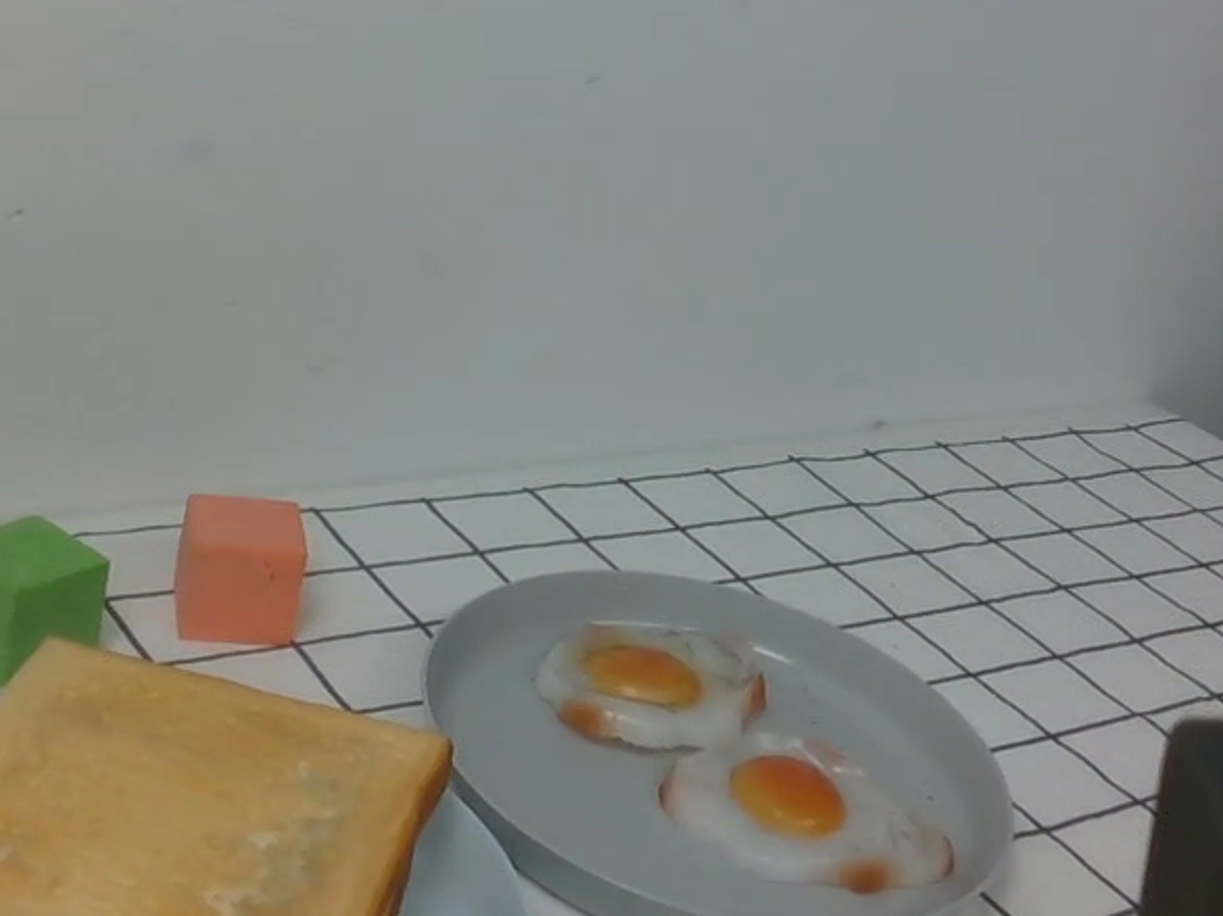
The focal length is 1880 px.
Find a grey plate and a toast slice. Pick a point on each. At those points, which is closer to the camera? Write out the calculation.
Grey plate: at (556, 785), depth ≈ 57.0 cm
Toast slice: at (138, 858), depth ≈ 43.1 cm
Compare the depths: 43.1 < 57.0
Answer: toast slice
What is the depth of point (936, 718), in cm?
63.3
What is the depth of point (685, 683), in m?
0.630
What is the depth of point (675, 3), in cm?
71.3
